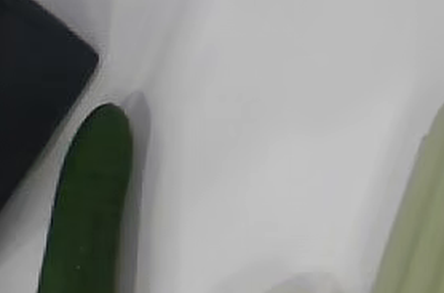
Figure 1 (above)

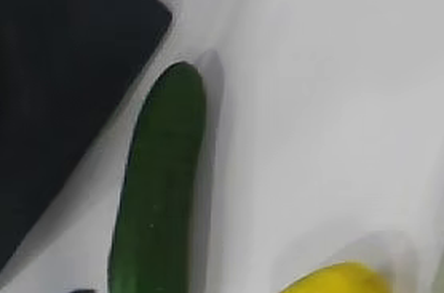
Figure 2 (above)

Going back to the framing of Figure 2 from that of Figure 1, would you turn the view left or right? left
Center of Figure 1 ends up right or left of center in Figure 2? right
